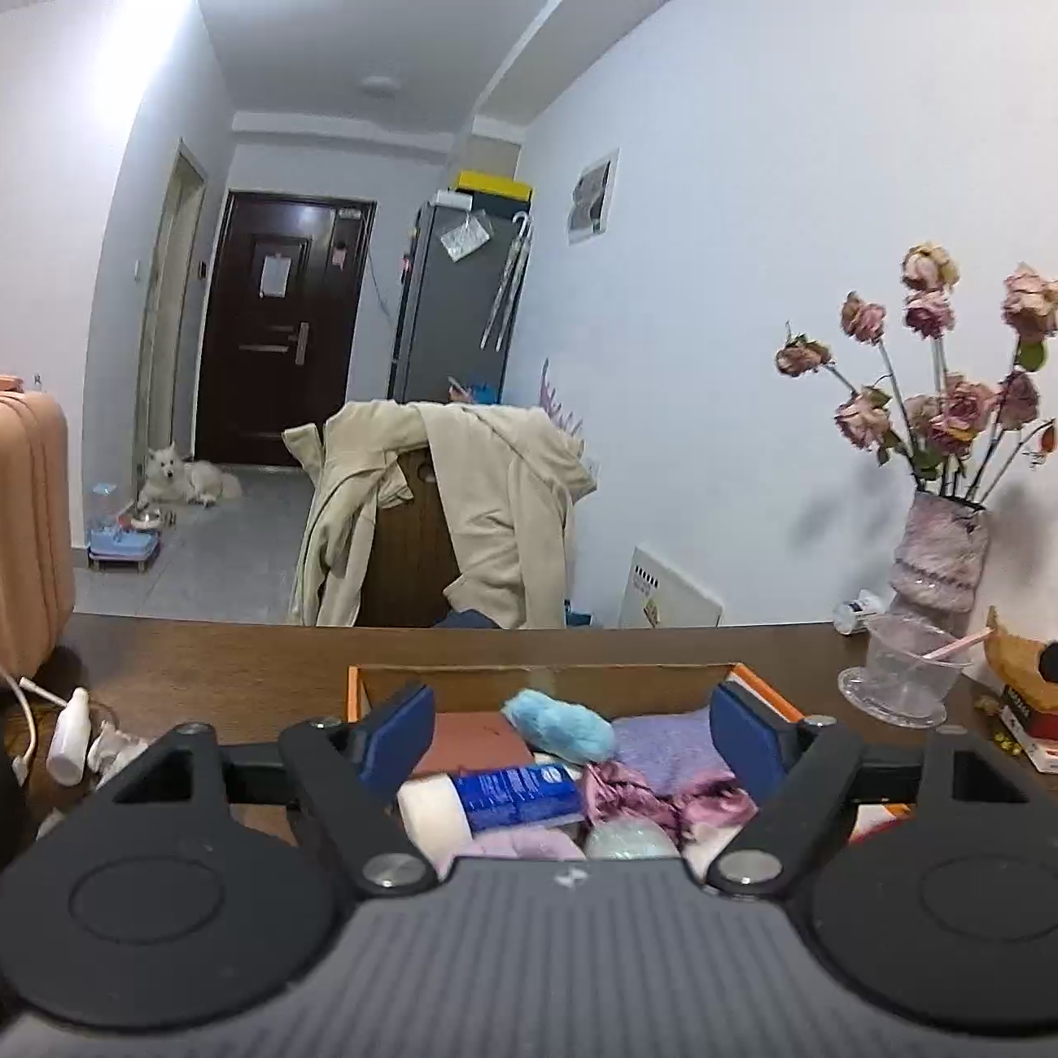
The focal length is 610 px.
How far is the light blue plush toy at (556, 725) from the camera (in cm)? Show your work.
True span ≈ 8.3 cm
Endpoints: (504, 705), (614, 748)
Span in pixels = √((614 − 504)² + (748 − 705)²) = 118 px
Distance = focal length × true span / span in pixels = 610 × 8.3 / 118 = 42.9 cm
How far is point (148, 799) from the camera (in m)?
0.071
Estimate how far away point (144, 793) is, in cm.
7.0
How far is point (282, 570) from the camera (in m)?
2.499
